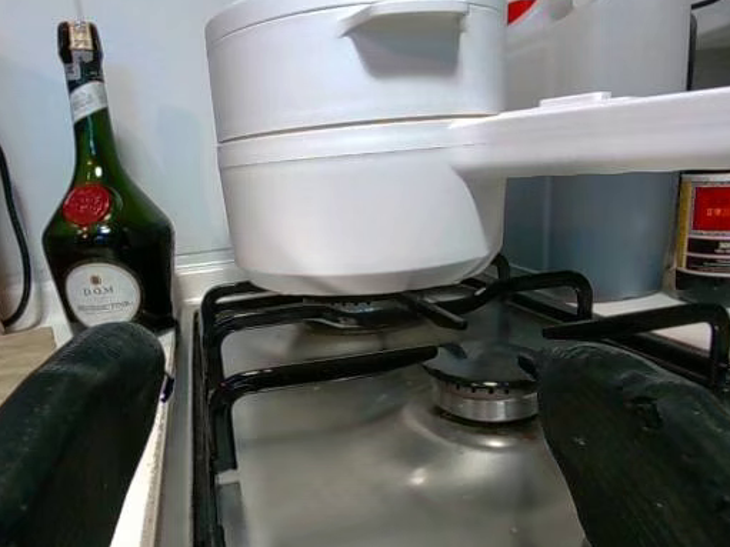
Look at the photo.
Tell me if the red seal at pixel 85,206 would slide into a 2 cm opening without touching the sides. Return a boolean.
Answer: False
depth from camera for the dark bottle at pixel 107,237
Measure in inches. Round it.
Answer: Its depth is about 17 in.
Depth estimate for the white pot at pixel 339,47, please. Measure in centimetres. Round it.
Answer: Maybe 30 cm.
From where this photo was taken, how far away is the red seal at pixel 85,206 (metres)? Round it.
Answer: 0.43 m or so.
